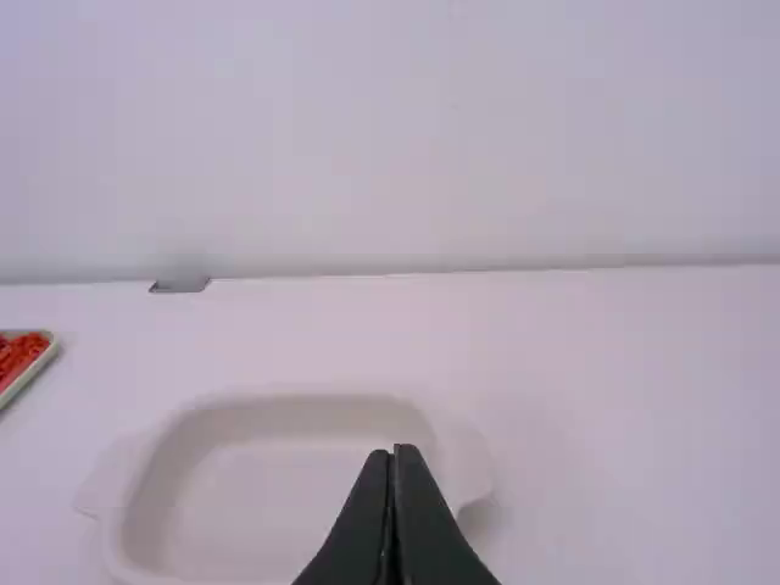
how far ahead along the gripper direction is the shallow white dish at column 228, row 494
15.7 centimetres
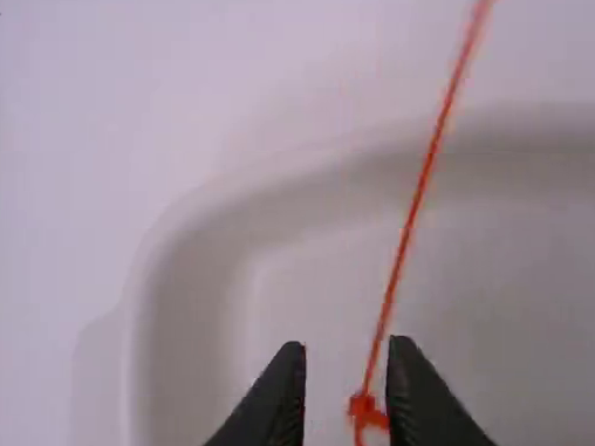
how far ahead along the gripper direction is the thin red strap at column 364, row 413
4.6 centimetres
